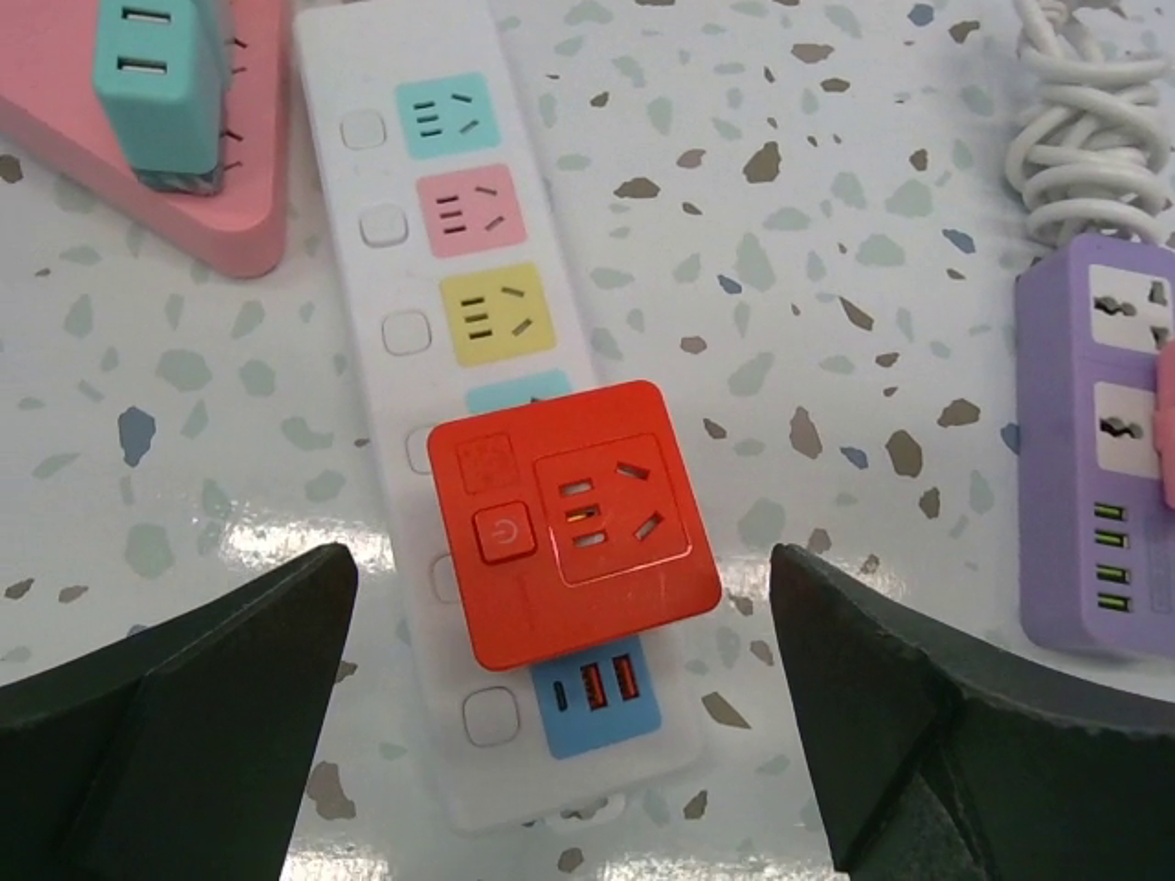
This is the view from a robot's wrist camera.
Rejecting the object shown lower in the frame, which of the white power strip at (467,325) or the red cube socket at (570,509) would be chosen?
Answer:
The white power strip
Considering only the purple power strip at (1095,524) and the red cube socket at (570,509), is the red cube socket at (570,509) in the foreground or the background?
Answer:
The foreground
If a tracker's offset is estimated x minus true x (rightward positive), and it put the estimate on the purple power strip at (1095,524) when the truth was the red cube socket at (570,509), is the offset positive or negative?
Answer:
Positive
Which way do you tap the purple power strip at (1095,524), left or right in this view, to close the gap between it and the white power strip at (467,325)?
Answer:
Left
